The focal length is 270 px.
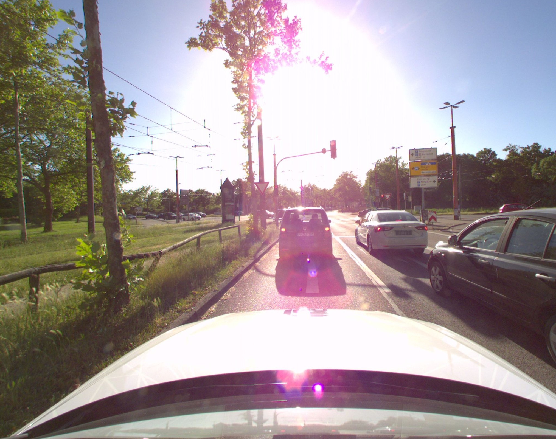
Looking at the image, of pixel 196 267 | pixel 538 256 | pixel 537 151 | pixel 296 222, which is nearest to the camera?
pixel 538 256

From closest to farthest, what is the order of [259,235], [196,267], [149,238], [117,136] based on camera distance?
[117,136]
[196,267]
[259,235]
[149,238]

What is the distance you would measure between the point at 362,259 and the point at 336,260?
767 millimetres

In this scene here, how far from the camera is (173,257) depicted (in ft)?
20.1

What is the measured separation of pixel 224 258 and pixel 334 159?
11.5 m

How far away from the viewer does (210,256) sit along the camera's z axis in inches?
318

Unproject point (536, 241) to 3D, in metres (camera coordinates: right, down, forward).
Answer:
(3.08, 0.26, 2.91)

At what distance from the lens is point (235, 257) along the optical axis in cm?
767

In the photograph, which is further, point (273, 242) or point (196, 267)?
point (273, 242)

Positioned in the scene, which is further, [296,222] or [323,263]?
[296,222]

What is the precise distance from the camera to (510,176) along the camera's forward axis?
184 feet

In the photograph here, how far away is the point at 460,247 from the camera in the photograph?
3.94 meters

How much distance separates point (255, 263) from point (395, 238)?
4249 mm

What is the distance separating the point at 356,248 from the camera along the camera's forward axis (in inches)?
395

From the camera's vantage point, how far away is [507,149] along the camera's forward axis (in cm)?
5795

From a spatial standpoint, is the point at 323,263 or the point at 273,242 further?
the point at 273,242

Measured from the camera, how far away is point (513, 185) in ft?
183

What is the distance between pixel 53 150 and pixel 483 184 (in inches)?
2811

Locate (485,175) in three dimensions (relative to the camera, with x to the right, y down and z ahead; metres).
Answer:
(46.39, -9.61, 55.03)

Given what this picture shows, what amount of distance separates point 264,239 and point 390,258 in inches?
237

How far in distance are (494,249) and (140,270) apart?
486 centimetres

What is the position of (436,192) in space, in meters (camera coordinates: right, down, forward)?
(39.15, -6.45, 62.02)

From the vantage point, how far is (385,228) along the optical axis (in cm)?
784
